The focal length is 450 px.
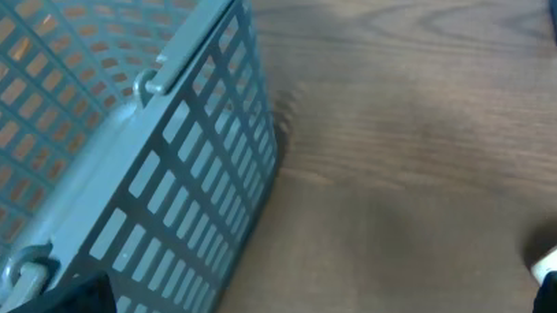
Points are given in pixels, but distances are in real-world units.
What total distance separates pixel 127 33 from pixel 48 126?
137mm

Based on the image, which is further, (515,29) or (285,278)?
(515,29)

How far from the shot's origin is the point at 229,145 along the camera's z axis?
340 mm

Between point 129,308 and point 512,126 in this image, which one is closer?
point 129,308

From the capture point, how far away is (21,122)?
1.514 ft

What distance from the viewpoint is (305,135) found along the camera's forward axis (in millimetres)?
524

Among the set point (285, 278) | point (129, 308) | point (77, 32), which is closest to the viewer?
point (129, 308)

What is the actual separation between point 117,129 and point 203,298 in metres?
0.266

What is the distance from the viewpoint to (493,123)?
1.560ft

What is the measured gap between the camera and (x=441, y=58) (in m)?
0.537

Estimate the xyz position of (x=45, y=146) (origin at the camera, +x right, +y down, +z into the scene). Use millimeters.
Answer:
(-249, -11, 503)

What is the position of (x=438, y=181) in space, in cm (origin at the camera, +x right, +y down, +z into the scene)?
(17.0, 2.6, 45.8)

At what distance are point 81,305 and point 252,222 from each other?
365mm

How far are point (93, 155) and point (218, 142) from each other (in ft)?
0.952

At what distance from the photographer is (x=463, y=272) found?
1.334 feet

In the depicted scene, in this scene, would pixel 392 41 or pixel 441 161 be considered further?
pixel 392 41

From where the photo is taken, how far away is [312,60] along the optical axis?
58.1 centimetres

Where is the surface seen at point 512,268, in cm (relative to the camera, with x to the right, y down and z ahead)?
(21.8, 10.5, 39.7)

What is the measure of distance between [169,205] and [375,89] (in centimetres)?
33.4

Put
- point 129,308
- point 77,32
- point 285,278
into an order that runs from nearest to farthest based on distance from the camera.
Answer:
point 129,308 → point 285,278 → point 77,32

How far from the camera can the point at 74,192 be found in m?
0.531

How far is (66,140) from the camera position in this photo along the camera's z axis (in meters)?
0.527

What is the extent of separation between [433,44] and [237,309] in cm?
39.3
